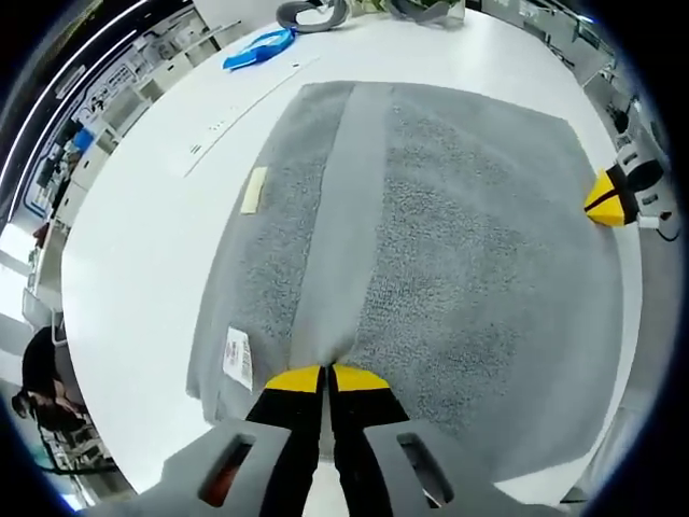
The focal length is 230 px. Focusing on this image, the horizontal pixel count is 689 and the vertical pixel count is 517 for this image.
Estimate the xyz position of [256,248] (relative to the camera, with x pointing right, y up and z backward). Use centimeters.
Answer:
(-5.5, 0.9, -15.3)

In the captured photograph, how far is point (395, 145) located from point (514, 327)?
153 millimetres

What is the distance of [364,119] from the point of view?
17.3cm

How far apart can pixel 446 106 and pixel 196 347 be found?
30.2 centimetres

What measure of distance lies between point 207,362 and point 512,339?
204 mm

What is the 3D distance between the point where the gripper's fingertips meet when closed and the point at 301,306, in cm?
3.1

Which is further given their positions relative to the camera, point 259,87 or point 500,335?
point 259,87

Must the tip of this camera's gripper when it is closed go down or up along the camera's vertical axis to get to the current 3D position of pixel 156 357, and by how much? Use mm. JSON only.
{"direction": "down", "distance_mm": 36}

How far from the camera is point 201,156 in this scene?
0.213 m

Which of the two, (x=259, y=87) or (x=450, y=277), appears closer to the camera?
(x=450, y=277)

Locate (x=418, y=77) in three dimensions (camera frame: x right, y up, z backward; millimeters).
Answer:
(101, 225, -197)

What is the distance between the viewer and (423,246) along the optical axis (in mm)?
129

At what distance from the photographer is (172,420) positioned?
0.125 meters

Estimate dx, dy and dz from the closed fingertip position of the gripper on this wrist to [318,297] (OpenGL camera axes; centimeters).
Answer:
(-0.8, 2.9, -0.8)

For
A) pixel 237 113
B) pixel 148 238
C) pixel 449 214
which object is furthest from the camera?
pixel 237 113

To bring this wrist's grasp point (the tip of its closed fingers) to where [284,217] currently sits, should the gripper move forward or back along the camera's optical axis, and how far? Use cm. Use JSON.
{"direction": "forward", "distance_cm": 3.2}

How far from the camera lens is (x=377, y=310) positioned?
124mm

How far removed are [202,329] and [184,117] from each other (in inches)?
14.73

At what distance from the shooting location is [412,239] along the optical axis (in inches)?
5.19

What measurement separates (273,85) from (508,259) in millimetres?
336

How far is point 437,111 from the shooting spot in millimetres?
161

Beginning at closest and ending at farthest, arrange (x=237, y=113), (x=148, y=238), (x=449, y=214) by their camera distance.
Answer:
(x=449, y=214) → (x=148, y=238) → (x=237, y=113)

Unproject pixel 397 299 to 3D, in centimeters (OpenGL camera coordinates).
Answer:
(3.4, -2.1, -12.3)

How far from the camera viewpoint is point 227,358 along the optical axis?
0.429 feet

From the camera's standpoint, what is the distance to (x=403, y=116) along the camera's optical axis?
16.5cm

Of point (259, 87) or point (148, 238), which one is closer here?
point (148, 238)

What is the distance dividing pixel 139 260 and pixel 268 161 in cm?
18.4
